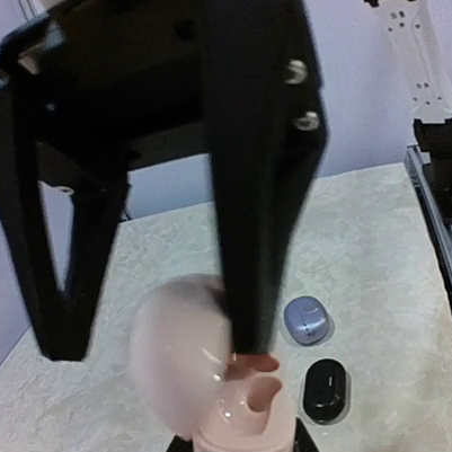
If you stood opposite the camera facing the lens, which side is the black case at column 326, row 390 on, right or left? Left
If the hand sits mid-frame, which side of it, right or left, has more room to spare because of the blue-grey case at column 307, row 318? Left
